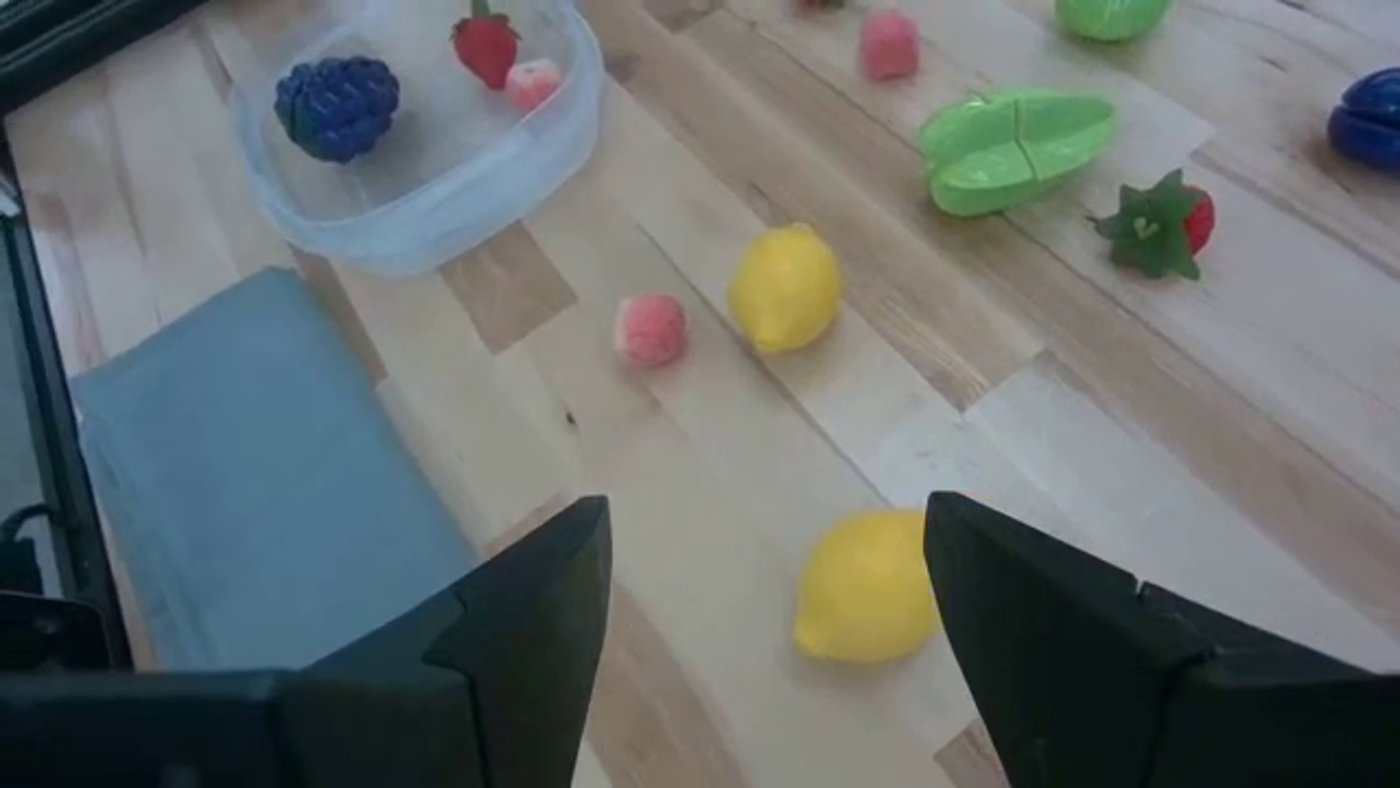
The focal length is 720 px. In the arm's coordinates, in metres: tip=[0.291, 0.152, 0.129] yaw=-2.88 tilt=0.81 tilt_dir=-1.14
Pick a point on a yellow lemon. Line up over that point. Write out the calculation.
Yellow lemon: at (869, 581)
Where the gripper would land: (805, 623)
Offset right in the picture: about 0.019 m
Offset up in the picture: about 0.010 m
Picture right, in the arm's axes = (cos(yaw), sin(yaw)) = (cos(-2.88), sin(-2.88)) = (-0.966, -0.259)
Picture up, in the arm's axes = (-sin(yaw), cos(yaw)) = (0.259, -0.966)
Move = offset right * picture right + offset up * picture up = 0.019 * (-0.966, -0.259) + 0.010 * (0.259, -0.966) = (-0.016, -0.015) m
Goal = tip + move = (0.291, 0.152) + (-0.016, -0.015) = (0.275, 0.137) m
Length of the move = sqrt((-0.016)^2 + (-0.015)^2) = 0.022 m
Lined up to begin with (within 0.02 m)? 0.022 >= 0.02, so no
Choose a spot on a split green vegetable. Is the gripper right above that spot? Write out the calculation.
Split green vegetable: at (1013, 149)
Where the gripper would land: (805, 623)
Offset right in the picture: about 0.089 m
Offset up in the picture: about 0.175 m
Picture right, in the arm's axes = (cos(yaw), sin(yaw)) = (cos(-2.88), sin(-2.88)) = (-0.966, -0.259)
Picture up, in the arm's axes = (-sin(yaw), cos(yaw)) = (0.259, -0.966)
Move = offset right * picture right + offset up * picture up = 0.089 * (-0.966, -0.259) + 0.175 * (0.259, -0.966) = (-0.041, -0.192) m
Goal = tip + move = (0.291, 0.152) + (-0.041, -0.192) = (0.250, -0.040) m
Length of the move = sqrt((-0.041)^2 + (-0.192)^2) = 0.196 m
Lined up (within 0.02 m)? 0.196 >= 0.02, so no
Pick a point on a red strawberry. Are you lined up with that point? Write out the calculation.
Red strawberry: at (486, 44)
Where the gripper would land: (805, 623)
Offset right in the picture: about -0.149 m
Offset up in the picture: about 0.289 m
Picture right, in the arm's axes = (cos(yaw), sin(yaw)) = (cos(-2.88), sin(-2.88)) = (-0.966, -0.259)
Picture up, in the arm's axes = (-sin(yaw), cos(yaw)) = (0.259, -0.966)
Move = offset right * picture right + offset up * picture up = -0.149 * (-0.966, -0.259) + 0.289 * (0.259, -0.966) = (0.219, -0.241) m
Goal = tip + move = (0.291, 0.152) + (0.219, -0.241) = (0.510, -0.089) m
Length of the move = sqrt(0.219^2 + (-0.241)^2) = 0.326 m
Lined up (within 0.02 m)? 0.326 >= 0.02, so no
